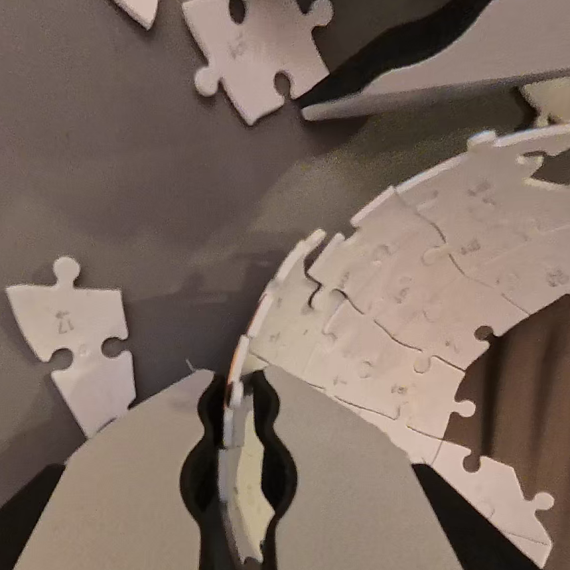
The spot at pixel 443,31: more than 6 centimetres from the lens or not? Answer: Yes.
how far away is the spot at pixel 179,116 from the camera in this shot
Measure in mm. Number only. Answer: 138
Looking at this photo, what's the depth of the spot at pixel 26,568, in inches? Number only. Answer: 2.5
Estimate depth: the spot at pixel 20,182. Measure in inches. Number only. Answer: 4.7
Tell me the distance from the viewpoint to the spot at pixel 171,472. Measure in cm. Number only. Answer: 8.5
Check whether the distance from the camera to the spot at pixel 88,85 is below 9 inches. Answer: Yes.
